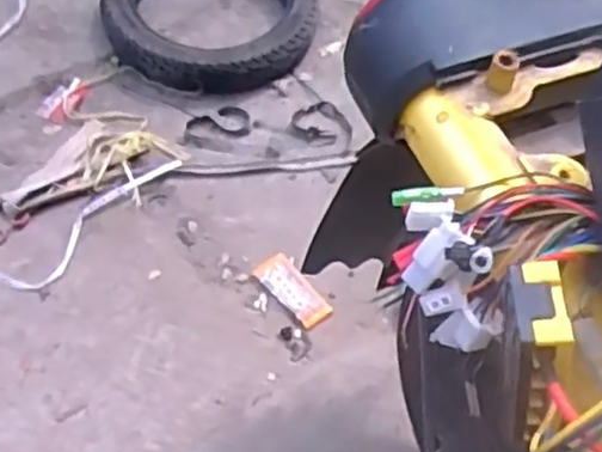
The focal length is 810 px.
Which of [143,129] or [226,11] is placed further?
[226,11]

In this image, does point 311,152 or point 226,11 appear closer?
point 311,152

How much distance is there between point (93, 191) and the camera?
43.74 inches

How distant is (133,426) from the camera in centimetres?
92.7

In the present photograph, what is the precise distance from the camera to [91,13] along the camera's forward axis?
4.207 ft

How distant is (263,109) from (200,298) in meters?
0.33

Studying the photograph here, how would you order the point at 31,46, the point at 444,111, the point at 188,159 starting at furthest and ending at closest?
the point at 31,46 → the point at 188,159 → the point at 444,111

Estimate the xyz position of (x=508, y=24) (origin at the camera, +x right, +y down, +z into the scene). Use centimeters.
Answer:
(11.3, -11.0, 44.2)

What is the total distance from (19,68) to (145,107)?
0.682ft

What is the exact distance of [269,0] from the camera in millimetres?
1355

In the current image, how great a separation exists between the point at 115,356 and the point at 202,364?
10.6 centimetres

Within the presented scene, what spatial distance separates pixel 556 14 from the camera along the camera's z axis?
0.45 m

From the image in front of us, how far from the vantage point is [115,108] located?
3.957ft

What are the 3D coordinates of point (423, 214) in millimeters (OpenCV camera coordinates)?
(58, -5, 385)

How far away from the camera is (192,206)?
111.7cm

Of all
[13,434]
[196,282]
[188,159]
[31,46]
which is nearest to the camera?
[13,434]

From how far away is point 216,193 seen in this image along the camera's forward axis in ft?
3.69

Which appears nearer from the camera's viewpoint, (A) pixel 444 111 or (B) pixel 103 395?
(A) pixel 444 111

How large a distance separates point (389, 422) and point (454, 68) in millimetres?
593

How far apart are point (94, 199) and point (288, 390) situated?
0.38 metres

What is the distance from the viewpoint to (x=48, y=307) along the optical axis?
101.0 centimetres

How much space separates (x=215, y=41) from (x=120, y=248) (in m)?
0.42

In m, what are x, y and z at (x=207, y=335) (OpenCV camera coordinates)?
(-0.116, 0.135, 0.994)
